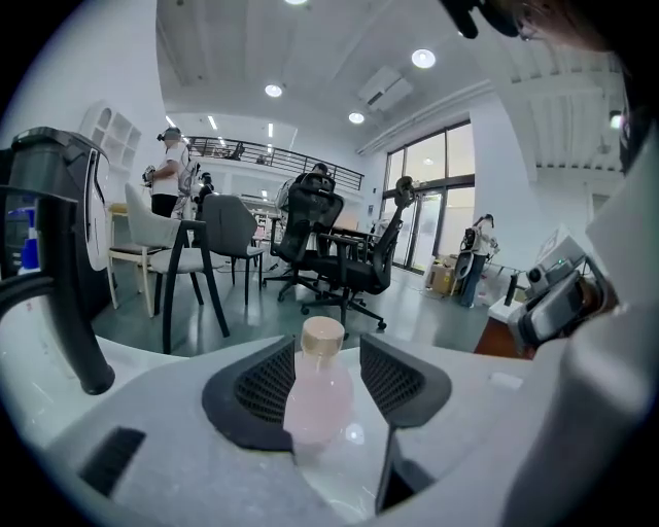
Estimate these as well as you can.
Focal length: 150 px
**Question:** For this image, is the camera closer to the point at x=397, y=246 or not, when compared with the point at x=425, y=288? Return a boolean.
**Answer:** False

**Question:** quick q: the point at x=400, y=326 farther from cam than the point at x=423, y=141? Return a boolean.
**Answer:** False

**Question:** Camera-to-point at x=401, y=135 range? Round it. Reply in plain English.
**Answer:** 4.2 m from the camera.

